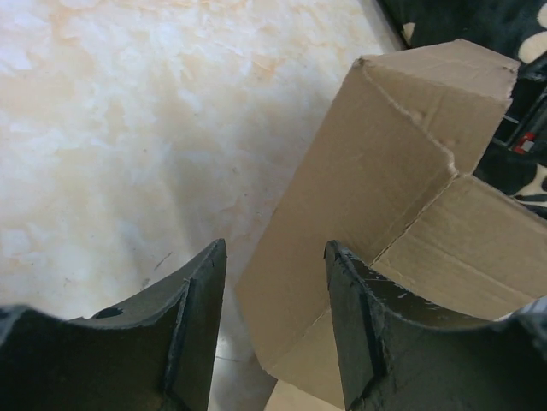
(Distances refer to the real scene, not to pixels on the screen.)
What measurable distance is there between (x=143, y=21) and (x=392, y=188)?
11.35 inches

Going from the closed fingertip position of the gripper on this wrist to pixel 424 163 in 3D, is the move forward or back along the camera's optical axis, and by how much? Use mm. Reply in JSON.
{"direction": "back", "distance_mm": 28}

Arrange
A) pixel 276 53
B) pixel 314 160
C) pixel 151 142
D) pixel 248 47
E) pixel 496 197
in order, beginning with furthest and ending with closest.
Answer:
pixel 276 53
pixel 248 47
pixel 151 142
pixel 314 160
pixel 496 197

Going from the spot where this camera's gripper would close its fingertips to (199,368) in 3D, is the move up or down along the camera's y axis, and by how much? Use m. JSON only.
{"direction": "down", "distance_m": 0.030}

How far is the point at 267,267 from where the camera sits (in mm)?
204

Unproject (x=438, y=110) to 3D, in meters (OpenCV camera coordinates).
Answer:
(0.060, -0.036, 0.124)

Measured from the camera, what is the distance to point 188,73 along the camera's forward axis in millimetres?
314

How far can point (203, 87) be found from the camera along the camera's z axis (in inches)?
12.59

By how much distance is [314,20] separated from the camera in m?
0.466

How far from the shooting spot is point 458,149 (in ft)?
0.407

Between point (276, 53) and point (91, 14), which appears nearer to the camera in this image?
point (91, 14)

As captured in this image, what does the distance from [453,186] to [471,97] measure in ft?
0.110

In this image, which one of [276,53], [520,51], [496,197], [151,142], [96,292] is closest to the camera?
[496,197]

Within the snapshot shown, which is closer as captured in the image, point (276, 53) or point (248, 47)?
point (248, 47)

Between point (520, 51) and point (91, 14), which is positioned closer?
point (91, 14)

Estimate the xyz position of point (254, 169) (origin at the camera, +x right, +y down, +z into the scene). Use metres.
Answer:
(-0.023, -0.035, 0.327)

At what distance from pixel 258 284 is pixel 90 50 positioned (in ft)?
0.747

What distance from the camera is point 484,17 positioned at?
0.474 m

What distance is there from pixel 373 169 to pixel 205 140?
0.664ft

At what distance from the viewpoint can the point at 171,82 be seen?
300mm

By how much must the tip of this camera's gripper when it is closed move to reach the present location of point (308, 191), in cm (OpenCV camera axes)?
(1.5, -2.7, 1.9)

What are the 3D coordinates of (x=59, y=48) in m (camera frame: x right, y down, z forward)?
(-0.166, -0.120, 0.251)

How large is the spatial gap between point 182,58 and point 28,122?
0.146 metres

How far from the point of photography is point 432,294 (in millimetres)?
147

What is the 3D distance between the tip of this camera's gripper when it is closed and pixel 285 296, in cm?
5.3

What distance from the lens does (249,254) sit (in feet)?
0.975

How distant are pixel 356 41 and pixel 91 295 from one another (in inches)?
19.73
